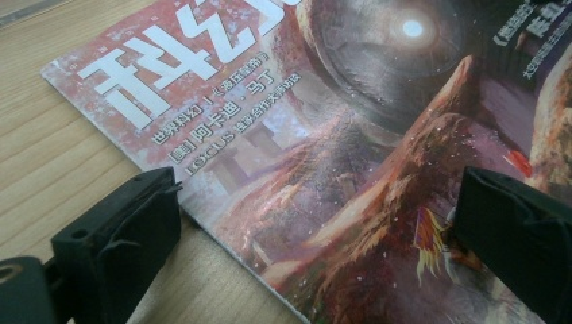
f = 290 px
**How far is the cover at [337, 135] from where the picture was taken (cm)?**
I'd say 11.2 cm.

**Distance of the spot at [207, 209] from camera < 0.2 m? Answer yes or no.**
Yes.

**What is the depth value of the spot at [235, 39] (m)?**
Around 0.130 m.

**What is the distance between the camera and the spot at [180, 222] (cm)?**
I'd say 9.6 cm.

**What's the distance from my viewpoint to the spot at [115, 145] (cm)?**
11.2 cm, roughly.

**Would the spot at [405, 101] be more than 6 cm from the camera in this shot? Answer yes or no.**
Yes.

